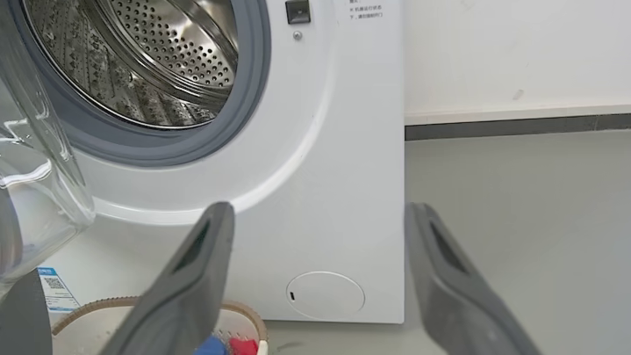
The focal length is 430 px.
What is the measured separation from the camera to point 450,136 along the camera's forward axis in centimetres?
111.0

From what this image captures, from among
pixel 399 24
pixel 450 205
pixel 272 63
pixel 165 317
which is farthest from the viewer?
pixel 450 205

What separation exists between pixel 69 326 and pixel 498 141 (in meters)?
0.981

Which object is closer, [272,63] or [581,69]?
[272,63]

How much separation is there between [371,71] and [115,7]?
24.33 inches

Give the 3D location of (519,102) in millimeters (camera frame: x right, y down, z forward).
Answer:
(484, -178, 1034)

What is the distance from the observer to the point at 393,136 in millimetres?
462

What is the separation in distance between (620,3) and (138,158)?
99.1 cm

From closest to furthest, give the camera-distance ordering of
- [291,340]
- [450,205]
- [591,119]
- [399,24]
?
[399,24] → [291,340] → [450,205] → [591,119]

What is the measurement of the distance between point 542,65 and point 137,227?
0.912 meters

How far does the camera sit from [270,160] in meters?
0.518

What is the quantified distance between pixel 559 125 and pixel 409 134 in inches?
14.12

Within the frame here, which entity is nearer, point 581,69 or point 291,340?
point 291,340

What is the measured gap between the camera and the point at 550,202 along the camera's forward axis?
0.874 m

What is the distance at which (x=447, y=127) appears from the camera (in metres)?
1.094

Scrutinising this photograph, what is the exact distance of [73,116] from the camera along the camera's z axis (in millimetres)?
549

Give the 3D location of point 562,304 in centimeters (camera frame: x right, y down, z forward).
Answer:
(39.0, 20.1, 67.5)

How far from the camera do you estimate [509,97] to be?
3.387 ft

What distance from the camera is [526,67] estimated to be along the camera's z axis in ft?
3.245

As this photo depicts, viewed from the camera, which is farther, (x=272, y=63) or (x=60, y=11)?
(x=60, y=11)

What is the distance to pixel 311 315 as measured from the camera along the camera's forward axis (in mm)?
657

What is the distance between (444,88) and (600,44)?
34.0 cm

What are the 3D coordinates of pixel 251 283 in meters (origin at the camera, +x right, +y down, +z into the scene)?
(-0.095, 0.155, 0.628)
